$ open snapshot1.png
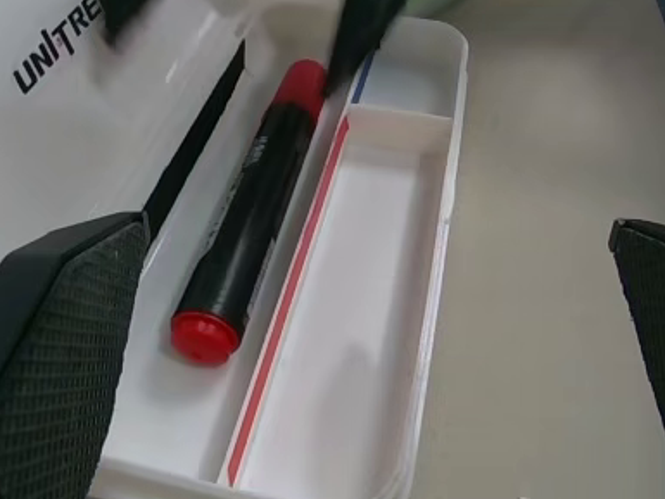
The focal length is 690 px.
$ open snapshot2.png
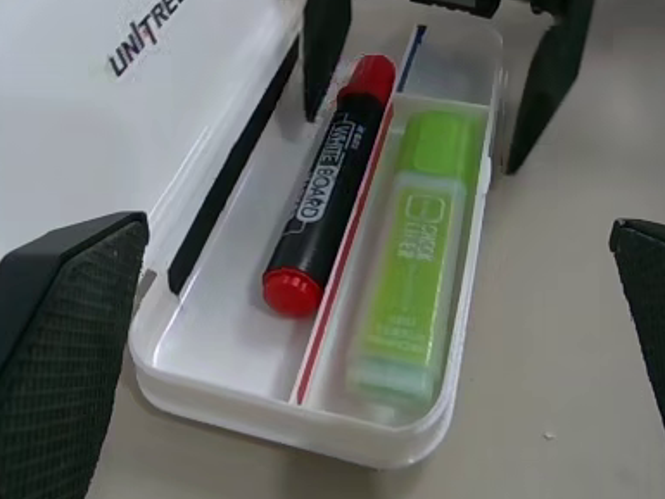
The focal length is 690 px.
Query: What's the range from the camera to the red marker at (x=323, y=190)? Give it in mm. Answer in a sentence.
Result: That's 228 millimetres.
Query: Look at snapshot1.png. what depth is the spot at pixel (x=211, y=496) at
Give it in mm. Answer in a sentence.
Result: I'd say 143 millimetres.
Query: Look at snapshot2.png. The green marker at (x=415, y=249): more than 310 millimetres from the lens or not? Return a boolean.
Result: false
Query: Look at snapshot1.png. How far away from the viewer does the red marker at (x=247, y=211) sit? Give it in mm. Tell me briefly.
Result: Maybe 199 millimetres.
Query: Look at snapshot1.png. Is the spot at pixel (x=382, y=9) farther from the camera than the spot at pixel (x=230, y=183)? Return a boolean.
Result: false
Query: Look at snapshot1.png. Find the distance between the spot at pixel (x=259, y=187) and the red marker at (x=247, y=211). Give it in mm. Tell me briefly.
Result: Around 11 millimetres.
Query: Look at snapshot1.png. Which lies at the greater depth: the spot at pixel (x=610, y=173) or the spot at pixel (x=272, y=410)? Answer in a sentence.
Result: The spot at pixel (x=610, y=173) is farther.
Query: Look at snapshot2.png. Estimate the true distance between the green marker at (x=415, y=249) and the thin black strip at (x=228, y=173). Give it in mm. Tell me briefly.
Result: Straight line: 76 millimetres.
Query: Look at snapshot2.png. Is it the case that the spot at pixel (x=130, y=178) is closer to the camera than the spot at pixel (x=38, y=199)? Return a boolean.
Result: false
